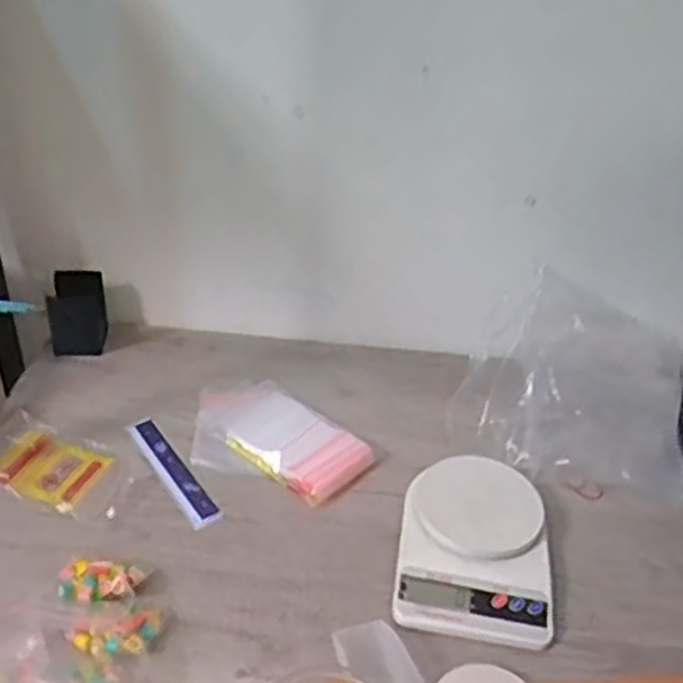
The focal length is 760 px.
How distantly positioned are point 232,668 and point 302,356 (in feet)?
1.39

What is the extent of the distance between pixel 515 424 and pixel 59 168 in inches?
22.38

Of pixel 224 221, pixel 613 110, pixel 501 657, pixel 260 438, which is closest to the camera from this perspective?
pixel 501 657

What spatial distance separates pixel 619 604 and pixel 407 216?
0.46m

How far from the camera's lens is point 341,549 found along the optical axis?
67.9 centimetres

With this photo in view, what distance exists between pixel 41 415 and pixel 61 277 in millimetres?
176

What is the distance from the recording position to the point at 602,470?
0.79 m

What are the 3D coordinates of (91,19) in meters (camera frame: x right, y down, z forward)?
(-0.238, -0.307, 0.722)

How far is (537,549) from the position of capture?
0.67 metres

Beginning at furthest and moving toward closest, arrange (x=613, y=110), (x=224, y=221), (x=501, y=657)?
1. (x=224, y=221)
2. (x=613, y=110)
3. (x=501, y=657)

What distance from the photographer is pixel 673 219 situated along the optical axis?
788mm

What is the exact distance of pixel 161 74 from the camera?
2.437 feet

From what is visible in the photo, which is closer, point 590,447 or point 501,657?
point 501,657

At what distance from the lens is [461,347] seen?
94.0cm

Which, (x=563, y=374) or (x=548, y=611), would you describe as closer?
(x=548, y=611)

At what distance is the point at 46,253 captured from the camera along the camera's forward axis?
0.90 metres

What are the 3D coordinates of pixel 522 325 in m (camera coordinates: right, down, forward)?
(0.204, -0.018, 0.858)

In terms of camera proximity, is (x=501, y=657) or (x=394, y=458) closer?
(x=501, y=657)

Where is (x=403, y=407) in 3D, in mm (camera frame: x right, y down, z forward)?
(70, 75, 857)

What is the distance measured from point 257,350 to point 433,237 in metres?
0.25

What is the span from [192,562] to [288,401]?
0.739 ft

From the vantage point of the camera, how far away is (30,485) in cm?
71.4

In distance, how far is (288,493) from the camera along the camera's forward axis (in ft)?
2.40
